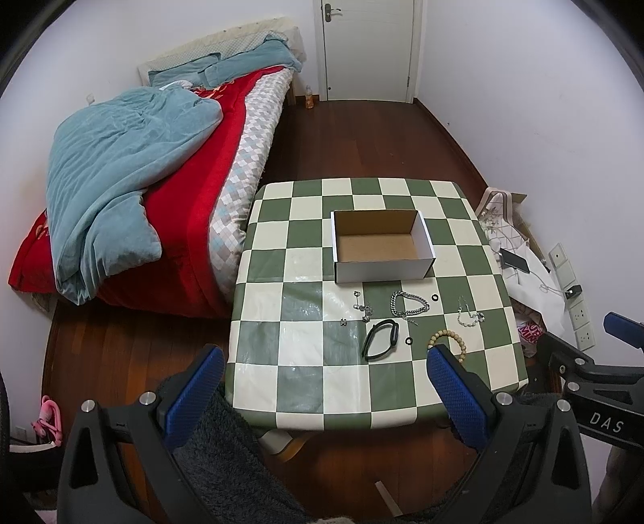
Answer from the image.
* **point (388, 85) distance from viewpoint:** 1815 mm
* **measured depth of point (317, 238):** 526 mm
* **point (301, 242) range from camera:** 522 mm
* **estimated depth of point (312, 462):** 632 mm
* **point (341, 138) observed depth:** 1553 mm
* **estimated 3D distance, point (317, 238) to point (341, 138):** 1352 mm
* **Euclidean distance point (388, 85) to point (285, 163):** 1473 mm
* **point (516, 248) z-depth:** 791 mm
